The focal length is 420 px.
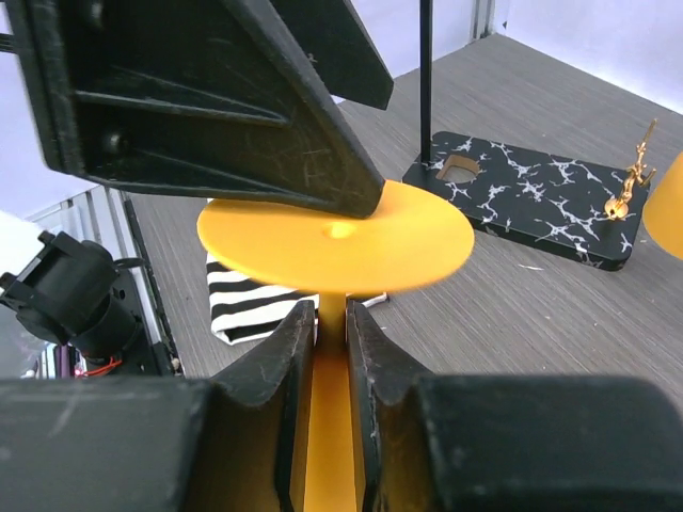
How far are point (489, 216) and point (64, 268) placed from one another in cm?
42.7

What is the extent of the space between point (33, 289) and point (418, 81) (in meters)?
0.618

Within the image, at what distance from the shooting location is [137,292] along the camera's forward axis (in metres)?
0.508

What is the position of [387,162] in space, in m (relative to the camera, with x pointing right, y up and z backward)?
(0.073, 0.137, -0.585)

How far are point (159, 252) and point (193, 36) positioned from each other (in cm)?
50.2

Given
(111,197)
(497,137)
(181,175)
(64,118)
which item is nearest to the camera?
(64,118)

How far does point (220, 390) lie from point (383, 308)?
410 millimetres

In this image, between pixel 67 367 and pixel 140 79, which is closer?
pixel 140 79

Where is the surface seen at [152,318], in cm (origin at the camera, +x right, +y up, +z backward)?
(-21.2, -6.6, -48.1)

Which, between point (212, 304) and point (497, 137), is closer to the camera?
point (212, 304)

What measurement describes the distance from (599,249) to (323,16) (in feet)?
1.265

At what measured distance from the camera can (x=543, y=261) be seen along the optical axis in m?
0.446

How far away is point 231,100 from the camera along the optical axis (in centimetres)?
10.3

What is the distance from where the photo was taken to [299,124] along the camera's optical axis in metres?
0.106

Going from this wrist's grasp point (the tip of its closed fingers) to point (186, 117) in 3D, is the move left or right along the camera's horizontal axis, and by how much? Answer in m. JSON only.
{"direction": "left", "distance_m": 0.036}

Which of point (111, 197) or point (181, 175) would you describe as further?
point (111, 197)

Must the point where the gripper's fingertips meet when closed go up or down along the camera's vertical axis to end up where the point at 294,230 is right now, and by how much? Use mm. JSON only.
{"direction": "up", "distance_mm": 26}

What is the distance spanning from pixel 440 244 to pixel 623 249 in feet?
1.330

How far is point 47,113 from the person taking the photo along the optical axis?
0.093 m

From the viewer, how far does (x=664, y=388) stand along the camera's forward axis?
35.0 cm

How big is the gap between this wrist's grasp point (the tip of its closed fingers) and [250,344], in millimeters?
314

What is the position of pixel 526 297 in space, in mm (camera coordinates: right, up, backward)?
(194, -37, -423)

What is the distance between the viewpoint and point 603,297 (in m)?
0.410

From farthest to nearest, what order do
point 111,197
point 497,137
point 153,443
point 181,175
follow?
point 111,197 → point 497,137 → point 181,175 → point 153,443

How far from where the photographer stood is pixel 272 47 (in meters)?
0.091

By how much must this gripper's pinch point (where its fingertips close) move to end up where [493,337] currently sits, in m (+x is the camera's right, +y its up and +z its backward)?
(0.155, -0.056, -0.254)

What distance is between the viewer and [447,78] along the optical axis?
69.1cm
